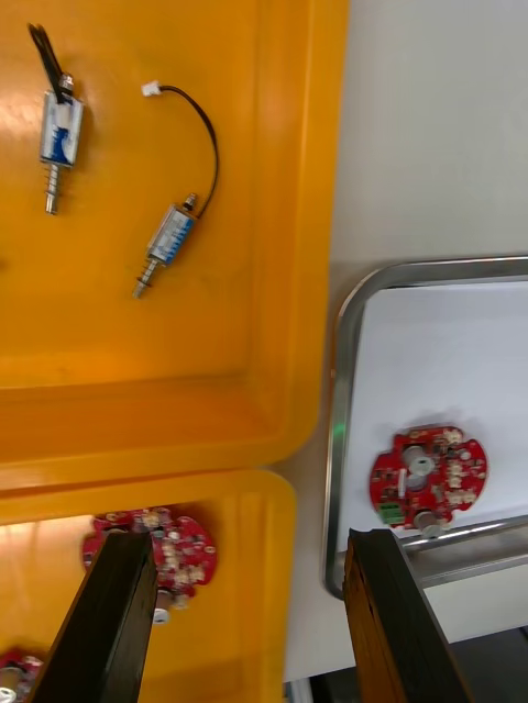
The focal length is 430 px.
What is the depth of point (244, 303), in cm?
25.3
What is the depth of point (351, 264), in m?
0.261
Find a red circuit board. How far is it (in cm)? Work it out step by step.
Pixel: (459, 472)
Edge pixels: (370, 480), (486, 473)
Span in pixels = √((486 − 370)² + (480 − 473)²) = 116 px
True span ≈ 8.9 cm
Depth = focal length × true span / span in pixels = 430 × 8.9 / 116 = 33.0 cm
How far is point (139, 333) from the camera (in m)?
0.247
